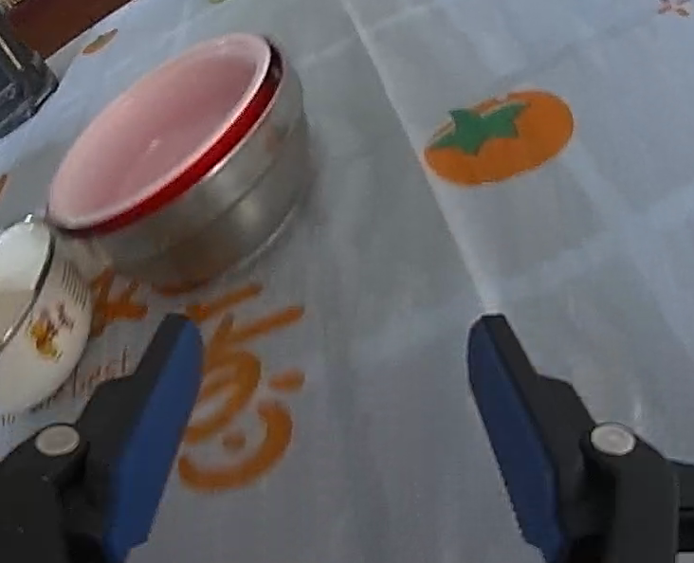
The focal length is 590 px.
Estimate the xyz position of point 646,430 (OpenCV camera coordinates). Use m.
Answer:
(0.080, 0.043, 0.139)

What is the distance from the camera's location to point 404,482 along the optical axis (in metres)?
0.163

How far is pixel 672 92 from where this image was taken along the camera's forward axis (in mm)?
198

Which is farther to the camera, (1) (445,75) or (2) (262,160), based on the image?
(1) (445,75)

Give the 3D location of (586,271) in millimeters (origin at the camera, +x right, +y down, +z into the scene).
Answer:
(76, -1, 176)

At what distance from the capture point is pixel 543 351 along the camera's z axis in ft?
0.549

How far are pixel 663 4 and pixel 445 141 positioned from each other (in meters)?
0.134

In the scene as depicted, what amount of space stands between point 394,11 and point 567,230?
8.45 inches

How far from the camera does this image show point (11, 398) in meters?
0.232

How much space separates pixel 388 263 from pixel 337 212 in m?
0.042

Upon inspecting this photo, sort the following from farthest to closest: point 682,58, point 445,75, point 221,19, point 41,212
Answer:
point 221,19 → point 41,212 → point 445,75 → point 682,58

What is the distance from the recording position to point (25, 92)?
0.555 metres

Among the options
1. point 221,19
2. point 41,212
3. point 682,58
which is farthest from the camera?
point 221,19

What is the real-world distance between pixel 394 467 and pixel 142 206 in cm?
12.0

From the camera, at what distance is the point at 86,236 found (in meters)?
0.202

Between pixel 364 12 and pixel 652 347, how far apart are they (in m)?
0.288

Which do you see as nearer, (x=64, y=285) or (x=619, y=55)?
(x=619, y=55)

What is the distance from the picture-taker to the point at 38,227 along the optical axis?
266mm

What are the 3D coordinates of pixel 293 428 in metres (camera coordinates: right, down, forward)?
(-0.017, 0.050, 0.190)

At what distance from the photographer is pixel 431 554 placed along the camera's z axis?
146 millimetres

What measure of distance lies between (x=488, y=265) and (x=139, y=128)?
18.4 cm

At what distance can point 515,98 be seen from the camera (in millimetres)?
238

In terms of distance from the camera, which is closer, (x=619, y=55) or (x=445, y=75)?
(x=619, y=55)
